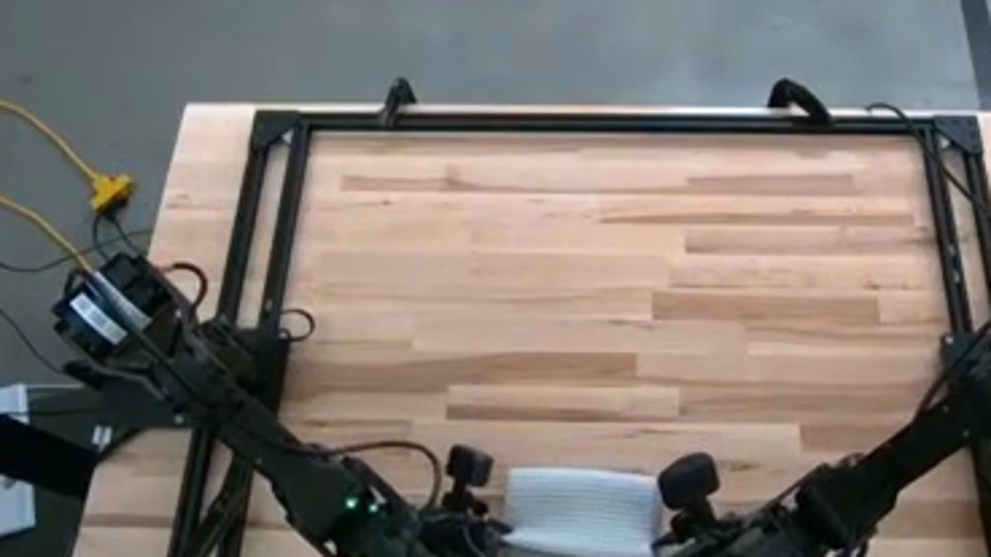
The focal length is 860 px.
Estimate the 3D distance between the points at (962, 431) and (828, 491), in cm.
13.5
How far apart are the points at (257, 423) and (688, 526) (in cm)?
43.5
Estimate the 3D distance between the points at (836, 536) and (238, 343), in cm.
64.5
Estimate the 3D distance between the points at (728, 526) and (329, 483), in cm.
38.9
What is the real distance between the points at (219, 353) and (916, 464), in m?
0.68
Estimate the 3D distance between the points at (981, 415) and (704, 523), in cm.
32.7
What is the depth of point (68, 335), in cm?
65.5
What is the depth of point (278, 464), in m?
0.73
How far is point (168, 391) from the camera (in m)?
0.65
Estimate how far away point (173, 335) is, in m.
0.77
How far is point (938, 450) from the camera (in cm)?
70.0
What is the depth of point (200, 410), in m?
0.67
